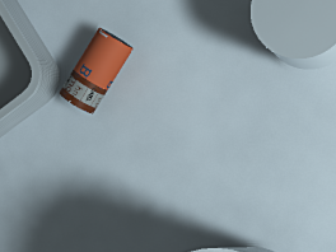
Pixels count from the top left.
Say whether the battery at (96, 70) sits closer to the lens than the cylinder at (303, 14) does.
A. Yes
B. No
B. No
What's the spatial distance between the battery at (96, 70) and the cylinder at (303, 14)?
A. 34 mm
B. 17 mm
C. 69 mm
D. 137 mm
D. 137 mm
What's the z-distance of point (121, 227) from the camera?
A. 821 mm
B. 497 mm
C. 2237 mm
D. 1355 mm
B. 497 mm
Estimate the camera's range to point (12, 159).
A. 520 mm
B. 268 mm
C. 1956 mm
D. 1008 mm
A. 520 mm
Need depth of point (24, 242) from the camera.
A. 515 mm
B. 1834 mm
C. 3461 mm
D. 972 mm
A. 515 mm
What's the camera's distance to point (332, 84)?
A. 464 mm
B. 256 mm
C. 1522 mm
D. 841 mm
A. 464 mm
Let me check the distance from point (12, 159) to point (24, 242).
A. 35 mm
B. 21 mm
C. 13 mm
D. 56 mm
D. 56 mm
